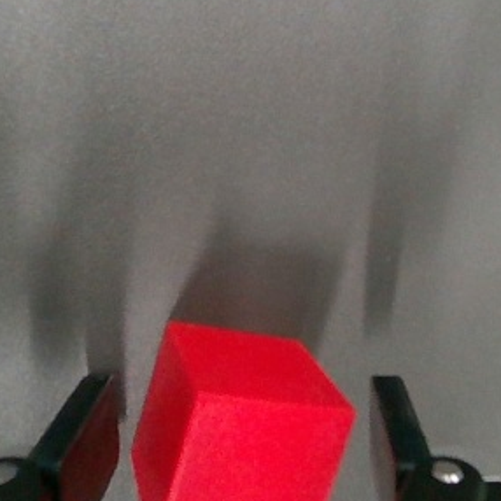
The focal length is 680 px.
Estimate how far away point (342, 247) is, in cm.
16.5
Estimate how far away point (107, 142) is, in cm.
14.3
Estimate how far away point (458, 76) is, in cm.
16.6
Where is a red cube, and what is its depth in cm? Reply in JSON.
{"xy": [242, 431], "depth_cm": 12.8}
